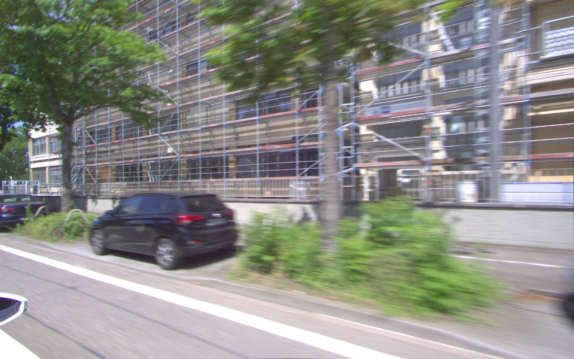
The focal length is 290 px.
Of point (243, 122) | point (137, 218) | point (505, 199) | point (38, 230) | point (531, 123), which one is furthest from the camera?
point (243, 122)

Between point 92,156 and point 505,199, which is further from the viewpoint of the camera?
point 92,156

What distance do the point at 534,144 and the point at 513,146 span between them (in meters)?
0.96

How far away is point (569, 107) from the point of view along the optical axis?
10593 millimetres

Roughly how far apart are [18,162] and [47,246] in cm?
7744

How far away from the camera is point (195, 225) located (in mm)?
5800

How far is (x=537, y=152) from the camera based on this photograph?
11008 mm

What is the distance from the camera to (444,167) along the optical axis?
12568 mm

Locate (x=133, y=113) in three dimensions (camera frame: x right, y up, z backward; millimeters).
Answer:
(-5636, 2518, -10730)

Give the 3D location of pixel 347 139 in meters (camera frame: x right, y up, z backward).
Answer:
(3.22, 2.35, -15.64)

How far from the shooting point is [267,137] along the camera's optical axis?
20.9 m

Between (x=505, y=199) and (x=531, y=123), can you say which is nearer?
(x=505, y=199)

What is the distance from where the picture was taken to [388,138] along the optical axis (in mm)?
13885

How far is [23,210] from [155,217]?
9321 mm

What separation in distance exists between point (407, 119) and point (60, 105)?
43.8 ft

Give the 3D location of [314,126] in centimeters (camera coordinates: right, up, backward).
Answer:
(176, 371, -1934)

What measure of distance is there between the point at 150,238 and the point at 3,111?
15211 millimetres

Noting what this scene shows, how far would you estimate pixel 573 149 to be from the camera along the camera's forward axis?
10.5m

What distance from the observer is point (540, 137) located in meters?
11.0

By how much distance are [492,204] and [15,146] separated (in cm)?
8483

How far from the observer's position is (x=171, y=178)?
26.5 m

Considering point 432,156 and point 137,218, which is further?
point 432,156

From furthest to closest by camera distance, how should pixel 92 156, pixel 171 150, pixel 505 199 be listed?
pixel 92 156, pixel 171 150, pixel 505 199
